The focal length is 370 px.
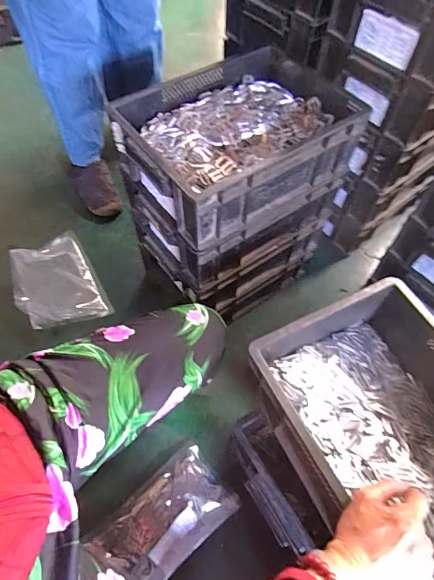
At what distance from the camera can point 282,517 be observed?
482mm

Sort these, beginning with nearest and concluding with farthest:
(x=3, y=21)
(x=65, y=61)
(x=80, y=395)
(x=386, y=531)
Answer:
(x=386, y=531)
(x=80, y=395)
(x=65, y=61)
(x=3, y=21)

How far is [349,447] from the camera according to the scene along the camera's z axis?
49.9cm

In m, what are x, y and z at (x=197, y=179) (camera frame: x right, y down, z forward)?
(-0.029, -0.160, 0.548)

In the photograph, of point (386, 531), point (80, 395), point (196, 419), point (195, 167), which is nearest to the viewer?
point (386, 531)

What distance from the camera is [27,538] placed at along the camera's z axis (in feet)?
1.221

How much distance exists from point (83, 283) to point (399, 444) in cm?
72.5

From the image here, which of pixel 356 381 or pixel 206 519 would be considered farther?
pixel 206 519

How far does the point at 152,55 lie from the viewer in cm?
102.3

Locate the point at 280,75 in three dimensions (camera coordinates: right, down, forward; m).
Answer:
(0.118, -0.399, 0.712)

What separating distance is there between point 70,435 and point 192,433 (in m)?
0.308

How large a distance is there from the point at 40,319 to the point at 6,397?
1.235 ft

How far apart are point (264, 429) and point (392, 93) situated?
0.639 meters

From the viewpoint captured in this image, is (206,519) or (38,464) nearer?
(38,464)

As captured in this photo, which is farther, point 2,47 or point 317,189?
point 2,47

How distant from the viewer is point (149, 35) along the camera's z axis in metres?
0.984

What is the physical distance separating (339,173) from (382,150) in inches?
6.69

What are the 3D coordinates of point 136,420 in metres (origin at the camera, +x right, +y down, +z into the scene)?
(-0.120, 0.196, 0.548)

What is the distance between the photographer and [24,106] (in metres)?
1.344

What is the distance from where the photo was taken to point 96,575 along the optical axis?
0.441m

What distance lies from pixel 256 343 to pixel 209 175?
0.256 metres

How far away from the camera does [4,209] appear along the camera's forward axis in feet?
3.669

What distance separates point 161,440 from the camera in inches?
29.00
